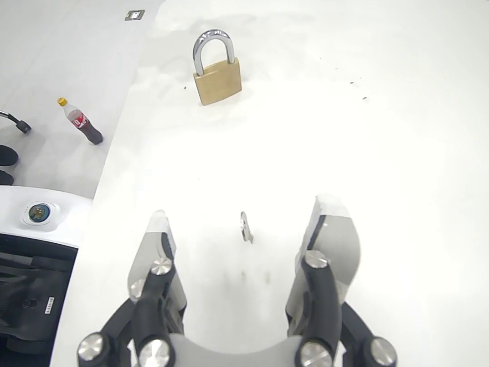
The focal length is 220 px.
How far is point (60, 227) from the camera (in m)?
0.503
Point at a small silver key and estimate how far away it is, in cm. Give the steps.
Pixel: (245, 228)
Endpoints: (240, 214), (249, 242)
Size in the image = sqrt((249 - 240)^2 + (242 - 214)^2) = 29 px
Actual size ≈ 2.2 cm
Depth = focal length * actual size / size in the image = 220 * 2.2 / 29 = 16.7 cm
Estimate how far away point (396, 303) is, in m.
0.145
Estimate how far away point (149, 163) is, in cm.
20.3
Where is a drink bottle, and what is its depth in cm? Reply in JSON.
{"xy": [81, 122], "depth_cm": 100.0}
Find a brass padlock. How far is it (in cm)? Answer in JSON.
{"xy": [217, 81], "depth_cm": 21.1}
